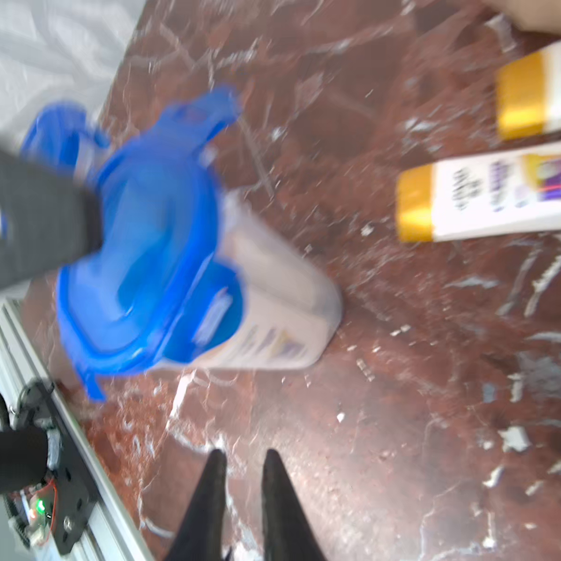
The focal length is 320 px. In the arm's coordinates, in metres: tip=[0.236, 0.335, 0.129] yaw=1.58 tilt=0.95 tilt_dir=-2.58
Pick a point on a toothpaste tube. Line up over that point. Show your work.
Toothpaste tube: at (555, 188)
Where the gripper would land: (243, 462)
Gap right in the image ≈ 0.103 m
Gap up in the image ≈ 0.102 m
Image right, in the arm's axes = (cos(yaw), sin(yaw)) = (cos(1.58), sin(1.58)) = (-0.009, 1.000)
Image up, in the arm's axes = (-sin(yaw), cos(yaw)) = (-1.000, -0.009)
Move = gap right · image right + gap up · image up = 0.103 · (-0.009, 1.000) + 0.102 · (-1.000, -0.009) = (-0.103, 0.102) m
Goal = tip + move = (0.236, 0.335) + (-0.103, 0.102) = (0.133, 0.437) m
Distance to move = √((-0.103)² + 0.102²) = 0.145 m
Lined up already (within 0.02 m)? 0.145 ≥ 0.02, so no
